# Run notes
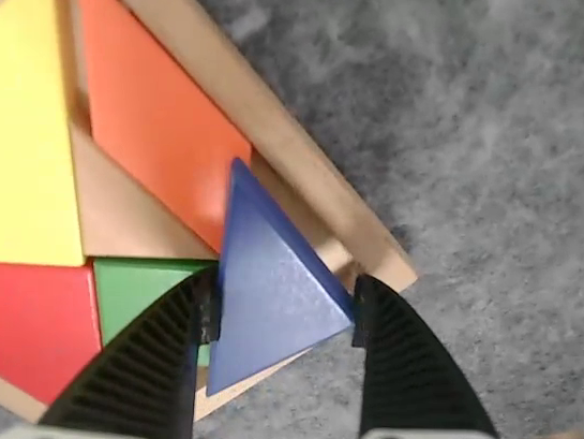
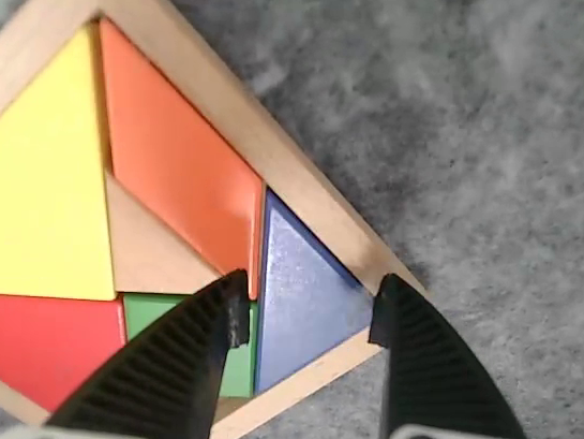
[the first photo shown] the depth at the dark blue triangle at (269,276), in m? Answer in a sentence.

The range from the camera to the dark blue triangle at (269,276) is 0.115 m.

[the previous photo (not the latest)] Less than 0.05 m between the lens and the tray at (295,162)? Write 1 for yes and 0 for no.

0

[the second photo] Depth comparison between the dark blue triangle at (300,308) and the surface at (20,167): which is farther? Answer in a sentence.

Checking the dark blue triangle at (300,308) against the surface at (20,167), the farther from the camera turns out to be the dark blue triangle at (300,308).

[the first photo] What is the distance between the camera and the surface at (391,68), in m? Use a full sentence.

The camera's distance to the surface at (391,68) comes out to 0.115 m.

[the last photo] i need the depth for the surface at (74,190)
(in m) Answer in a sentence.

The distance between the lens and the surface at (74,190) is 0.122 m.

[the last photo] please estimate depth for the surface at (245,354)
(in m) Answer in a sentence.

The surface at (245,354) appears at a camera distance of 0.148 m.

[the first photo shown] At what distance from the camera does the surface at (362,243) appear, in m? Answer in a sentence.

The camera sees the surface at (362,243) at a depth of 0.129 m.

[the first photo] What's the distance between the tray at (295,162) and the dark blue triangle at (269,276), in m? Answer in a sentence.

From the tray at (295,162) to the dark blue triangle at (269,276) it is 0.028 m.

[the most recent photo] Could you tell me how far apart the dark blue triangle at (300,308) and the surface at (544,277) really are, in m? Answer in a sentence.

The Euclidean distance from the dark blue triangle at (300,308) to the surface at (544,277) measures 0.070 m.

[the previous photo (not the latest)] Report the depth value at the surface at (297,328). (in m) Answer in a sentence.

The range from the camera to the surface at (297,328) is 0.120 m.

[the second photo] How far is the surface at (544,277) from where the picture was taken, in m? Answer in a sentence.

From the look of it, the surface at (544,277) is 0.143 m from the camera.

